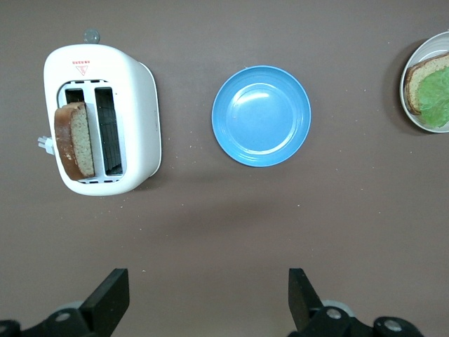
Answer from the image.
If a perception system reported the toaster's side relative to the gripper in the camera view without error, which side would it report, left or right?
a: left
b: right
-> a: left
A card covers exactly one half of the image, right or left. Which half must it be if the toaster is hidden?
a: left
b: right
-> a: left
